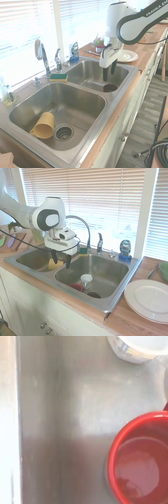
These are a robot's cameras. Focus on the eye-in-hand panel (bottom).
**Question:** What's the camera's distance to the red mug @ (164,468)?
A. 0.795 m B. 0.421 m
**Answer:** B

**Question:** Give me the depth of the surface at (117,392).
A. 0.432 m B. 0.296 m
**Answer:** A

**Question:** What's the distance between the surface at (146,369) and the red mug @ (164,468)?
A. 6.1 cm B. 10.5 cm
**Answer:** B

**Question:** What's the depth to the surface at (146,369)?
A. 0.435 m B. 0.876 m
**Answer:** A

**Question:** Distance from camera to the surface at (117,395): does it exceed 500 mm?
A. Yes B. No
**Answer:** B

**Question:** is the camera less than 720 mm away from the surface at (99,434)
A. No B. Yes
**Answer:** B

